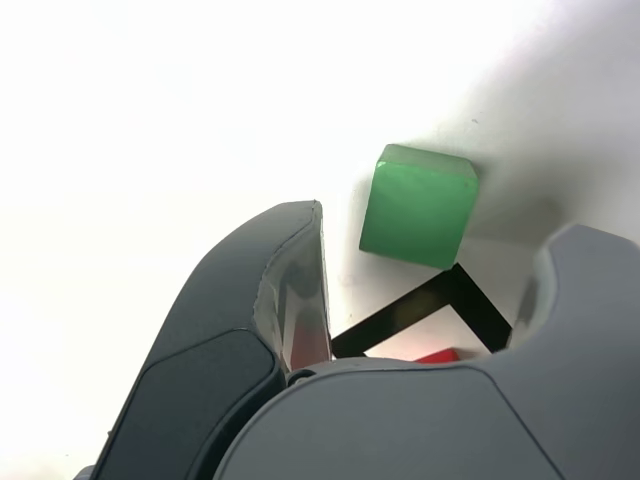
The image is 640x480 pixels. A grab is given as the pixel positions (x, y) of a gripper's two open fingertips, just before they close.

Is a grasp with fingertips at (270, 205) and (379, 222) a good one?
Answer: No

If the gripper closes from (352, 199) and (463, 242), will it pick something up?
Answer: Yes

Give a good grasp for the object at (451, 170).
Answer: [[351, 182], [484, 211]]

